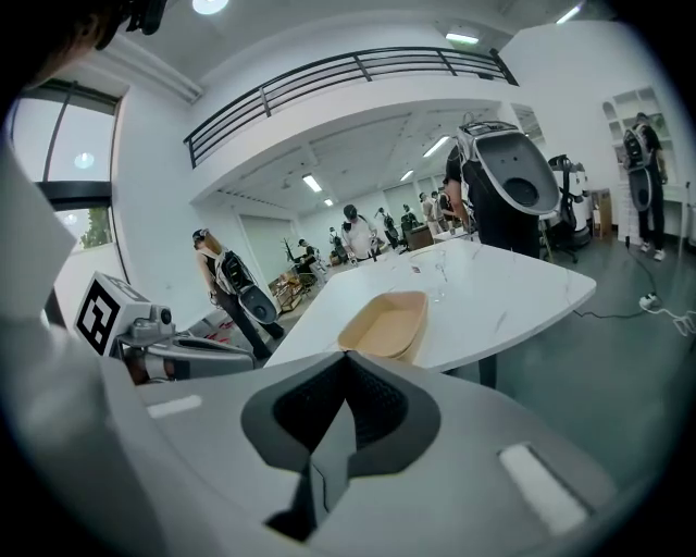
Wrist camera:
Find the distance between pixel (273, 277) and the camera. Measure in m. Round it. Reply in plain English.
I'd say 4.1 meters.
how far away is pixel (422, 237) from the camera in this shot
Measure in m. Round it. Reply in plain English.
It's about 4.0 meters away.
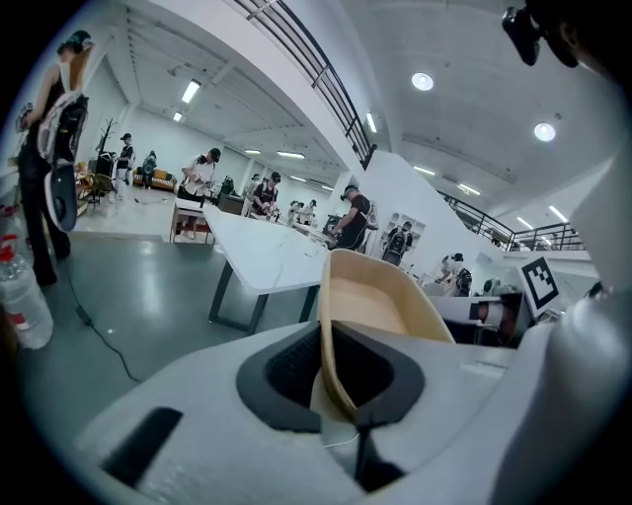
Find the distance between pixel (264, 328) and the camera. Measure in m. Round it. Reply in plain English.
I'd say 1.0 meters.
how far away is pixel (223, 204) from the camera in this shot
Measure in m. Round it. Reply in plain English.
It's about 3.6 meters away.
